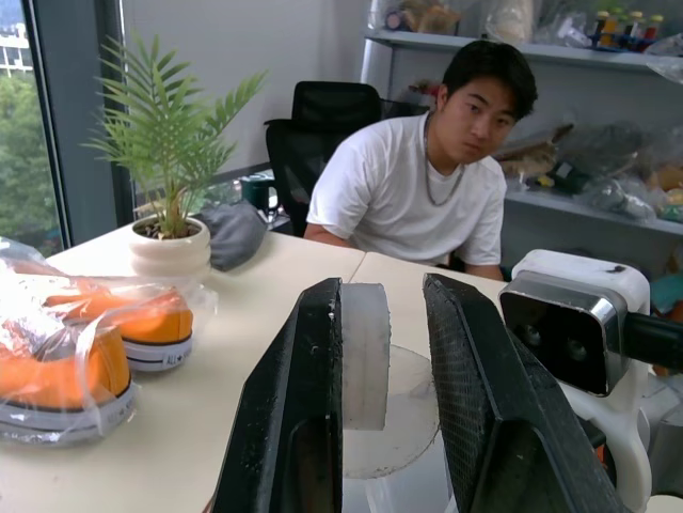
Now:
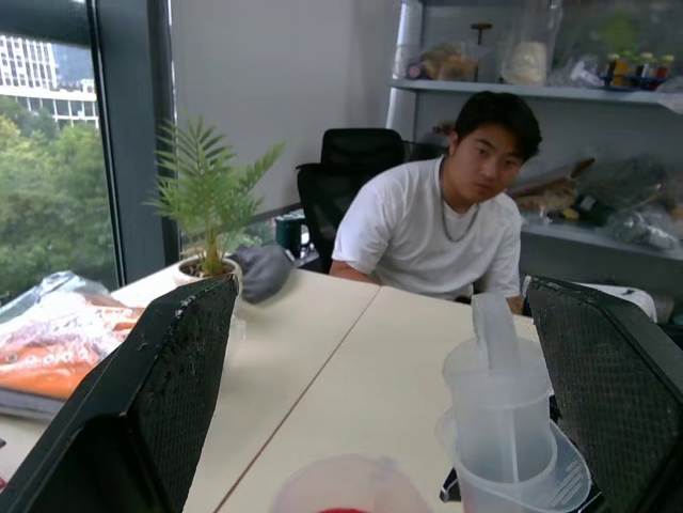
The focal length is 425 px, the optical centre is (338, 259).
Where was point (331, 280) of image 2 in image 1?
[310, 244]
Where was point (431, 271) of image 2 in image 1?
[412, 237]
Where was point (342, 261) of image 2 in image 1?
[317, 224]
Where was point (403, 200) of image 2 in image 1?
[386, 159]
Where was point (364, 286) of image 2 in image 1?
[347, 251]
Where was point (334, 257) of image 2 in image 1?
[309, 220]
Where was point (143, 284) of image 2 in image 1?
[89, 248]
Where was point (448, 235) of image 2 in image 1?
[431, 199]
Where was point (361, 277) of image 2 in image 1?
[339, 242]
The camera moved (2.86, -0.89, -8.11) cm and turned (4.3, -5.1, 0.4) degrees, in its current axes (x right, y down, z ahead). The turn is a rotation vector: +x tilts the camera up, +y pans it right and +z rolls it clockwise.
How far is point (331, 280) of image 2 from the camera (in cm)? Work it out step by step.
In image 1: (310, 244)
Lens distortion: small
Without the rotation = (310, 244) rotated by (-4.3, 5.1, -0.4) degrees = (348, 276)
Disparity in x = 348 - 331 = 17 px
Pixels from centre = 348 - 338 = 10 px
Depth = (focal length × move right - pixels from centre × move ahead) / disparity = (425 × 2.86 - 10 × (-8.11)) / 17 = (1215.5 - (-81.1)) / 17 = 1296.6 / 17 = 76.3 cm
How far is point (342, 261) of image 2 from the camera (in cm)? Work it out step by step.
In image 1: (317, 224)
Lens distortion: small
Without the rotation = (317, 224) rotated by (-4.3, 5.1, -0.4) degrees = (355, 256)
Disparity in x = 355 - 342 = 13 px
Pixels from centre = 355 - 338 = 17 px
Depth = (focal length × move right - pixels from centre × move ahead) / disparity = (425 × 2.86 - 17 × (-8.11)) / 13 = (1215.5 - (-137.87)) / 13 = 1353.37 / 13 = 104.1 cm
